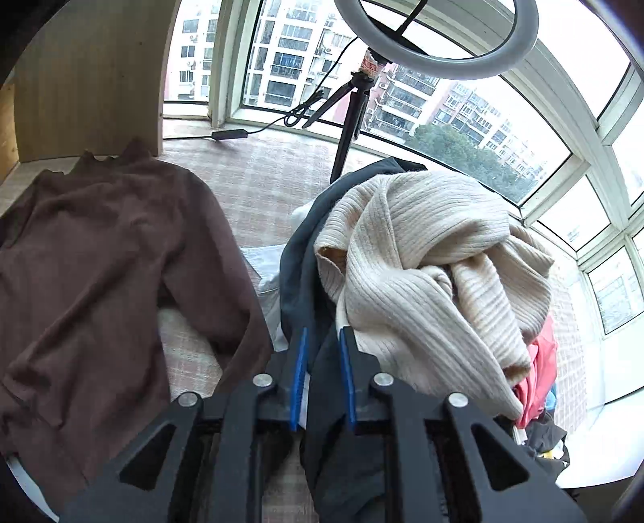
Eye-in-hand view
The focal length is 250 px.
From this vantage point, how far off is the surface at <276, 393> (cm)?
roughly 7.2 centimeters

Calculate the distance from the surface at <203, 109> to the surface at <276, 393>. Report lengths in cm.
roughly 59.7 centimeters

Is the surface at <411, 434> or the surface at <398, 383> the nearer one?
the surface at <411, 434>

